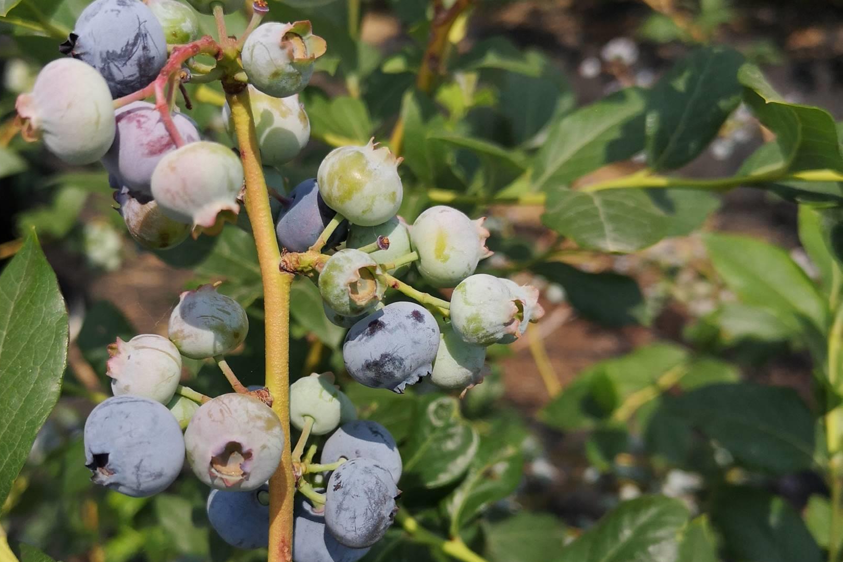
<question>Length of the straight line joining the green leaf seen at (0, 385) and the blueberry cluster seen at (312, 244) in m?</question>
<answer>Roughly 0.056 metres in a straight line.</answer>
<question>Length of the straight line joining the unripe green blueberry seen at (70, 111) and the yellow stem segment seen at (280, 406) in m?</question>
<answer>Roughly 0.050 metres in a straight line.</answer>
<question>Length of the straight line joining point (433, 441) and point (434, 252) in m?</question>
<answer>Roughly 0.077 metres in a straight line.</answer>
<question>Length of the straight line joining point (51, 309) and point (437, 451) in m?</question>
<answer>Roughly 0.089 metres in a straight line.</answer>
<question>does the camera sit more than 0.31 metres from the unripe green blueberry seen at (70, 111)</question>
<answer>No</answer>
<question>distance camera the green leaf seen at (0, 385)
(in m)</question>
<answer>I'd say 0.202 metres.</answer>
